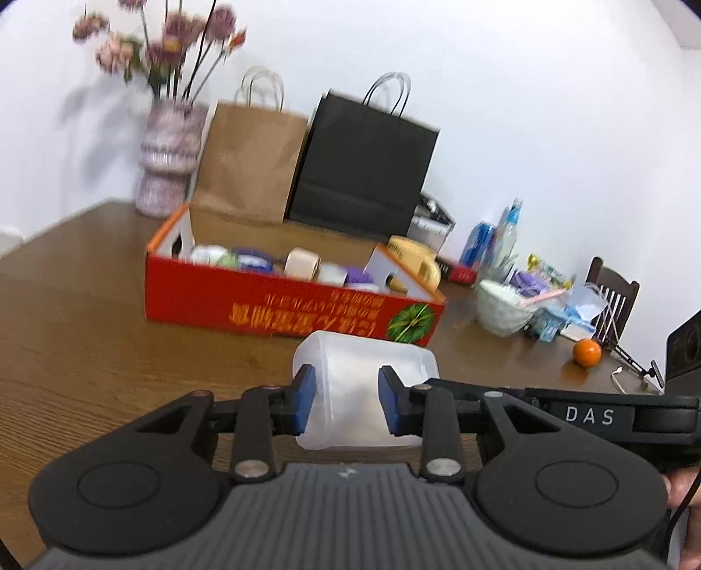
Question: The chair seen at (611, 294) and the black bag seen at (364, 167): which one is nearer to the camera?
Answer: black bag

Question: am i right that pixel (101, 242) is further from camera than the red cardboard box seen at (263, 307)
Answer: Yep.

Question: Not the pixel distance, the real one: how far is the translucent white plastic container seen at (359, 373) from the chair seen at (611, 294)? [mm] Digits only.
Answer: 1324

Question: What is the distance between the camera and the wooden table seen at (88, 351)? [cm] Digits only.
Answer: 20.7

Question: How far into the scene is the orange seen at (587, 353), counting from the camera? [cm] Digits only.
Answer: 50.9

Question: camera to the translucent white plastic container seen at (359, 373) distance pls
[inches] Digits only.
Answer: 6.4

